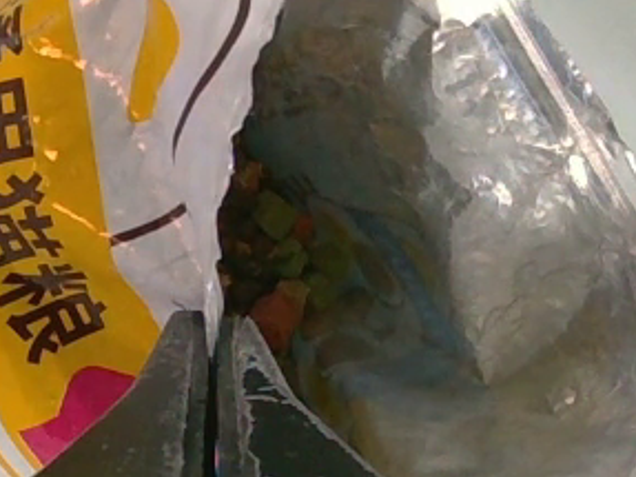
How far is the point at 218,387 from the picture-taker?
4.48 inches

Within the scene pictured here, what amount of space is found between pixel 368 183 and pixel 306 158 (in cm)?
2.7

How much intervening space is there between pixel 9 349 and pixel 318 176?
0.478 ft

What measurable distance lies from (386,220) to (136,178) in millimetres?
141

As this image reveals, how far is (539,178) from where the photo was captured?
0.246 metres

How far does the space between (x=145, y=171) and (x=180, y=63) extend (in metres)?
0.018

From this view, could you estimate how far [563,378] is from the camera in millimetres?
256

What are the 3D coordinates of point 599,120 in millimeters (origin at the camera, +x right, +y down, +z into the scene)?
(68, -29, 240)

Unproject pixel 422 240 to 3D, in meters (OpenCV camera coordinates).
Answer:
(0.029, 0.000, 0.274)

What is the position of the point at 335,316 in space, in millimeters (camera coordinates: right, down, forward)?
(5, 26, 324)

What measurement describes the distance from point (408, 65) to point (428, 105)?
1.1 centimetres

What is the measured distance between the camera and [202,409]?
106mm

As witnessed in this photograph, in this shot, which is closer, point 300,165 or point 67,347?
point 67,347

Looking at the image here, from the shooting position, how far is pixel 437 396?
0.283 metres

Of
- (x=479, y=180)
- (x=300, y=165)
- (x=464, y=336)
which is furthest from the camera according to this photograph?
(x=300, y=165)

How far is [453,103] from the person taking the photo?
242 mm

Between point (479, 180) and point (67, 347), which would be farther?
point (479, 180)

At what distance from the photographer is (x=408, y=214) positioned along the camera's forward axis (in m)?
0.272

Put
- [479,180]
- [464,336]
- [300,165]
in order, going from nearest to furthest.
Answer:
[479,180], [464,336], [300,165]

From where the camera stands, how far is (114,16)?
0.526ft

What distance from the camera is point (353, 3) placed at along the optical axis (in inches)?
9.56
